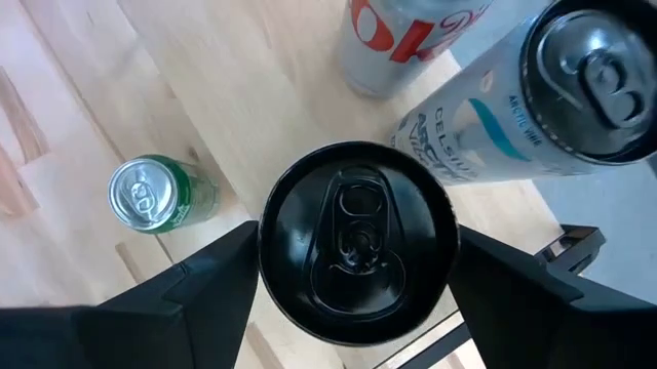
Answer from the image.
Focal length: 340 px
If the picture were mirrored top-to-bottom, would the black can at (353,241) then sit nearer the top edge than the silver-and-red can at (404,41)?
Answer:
yes
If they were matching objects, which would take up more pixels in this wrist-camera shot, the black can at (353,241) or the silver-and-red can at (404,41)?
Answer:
the black can
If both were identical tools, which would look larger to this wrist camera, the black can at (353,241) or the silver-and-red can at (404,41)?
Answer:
the black can
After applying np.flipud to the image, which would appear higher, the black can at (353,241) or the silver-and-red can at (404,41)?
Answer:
the black can
